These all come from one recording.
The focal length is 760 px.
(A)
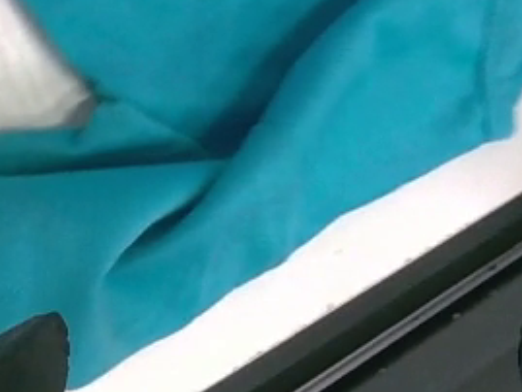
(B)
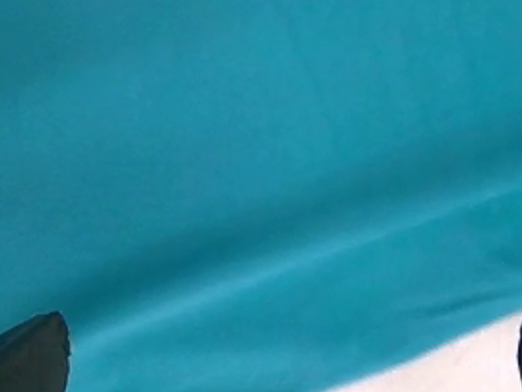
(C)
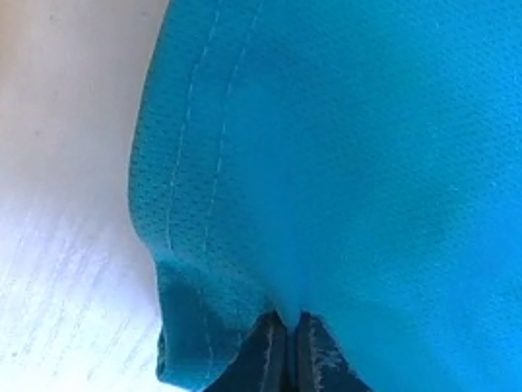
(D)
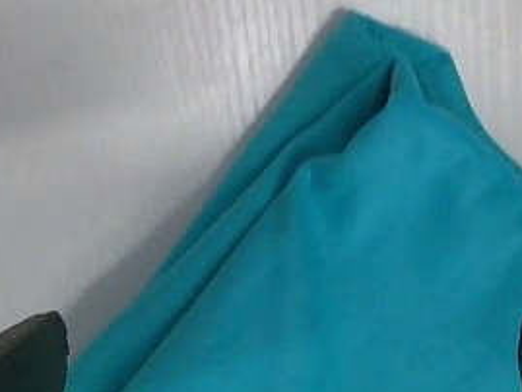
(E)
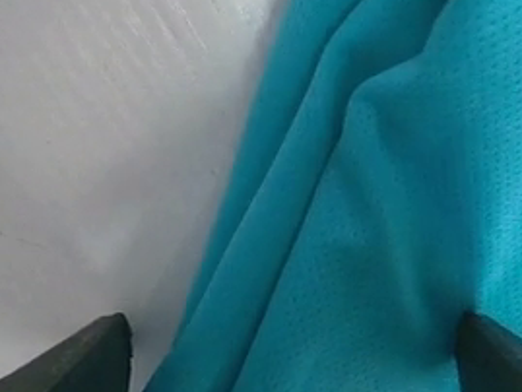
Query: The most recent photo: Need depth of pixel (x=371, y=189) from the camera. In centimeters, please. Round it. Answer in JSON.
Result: {"estimate_cm": 13}
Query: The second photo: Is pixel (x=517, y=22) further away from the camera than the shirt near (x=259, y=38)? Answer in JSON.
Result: {"estimate": true}
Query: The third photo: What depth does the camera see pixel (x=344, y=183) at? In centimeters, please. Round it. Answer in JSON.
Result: {"estimate_cm": 15}
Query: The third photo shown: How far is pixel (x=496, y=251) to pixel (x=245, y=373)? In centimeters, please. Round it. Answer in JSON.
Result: {"estimate_cm": 6}
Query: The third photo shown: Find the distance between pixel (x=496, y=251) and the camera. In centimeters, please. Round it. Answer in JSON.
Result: {"estimate_cm": 15}
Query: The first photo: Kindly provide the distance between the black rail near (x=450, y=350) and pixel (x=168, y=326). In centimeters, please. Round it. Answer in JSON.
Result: {"estimate_cm": 16}
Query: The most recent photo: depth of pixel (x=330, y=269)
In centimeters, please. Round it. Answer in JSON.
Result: {"estimate_cm": 13}
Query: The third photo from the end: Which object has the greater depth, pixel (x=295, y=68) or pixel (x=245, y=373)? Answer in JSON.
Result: {"estimate": "pixel (x=295, y=68)"}
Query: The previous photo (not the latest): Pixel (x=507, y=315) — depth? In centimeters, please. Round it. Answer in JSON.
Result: {"estimate_cm": 26}
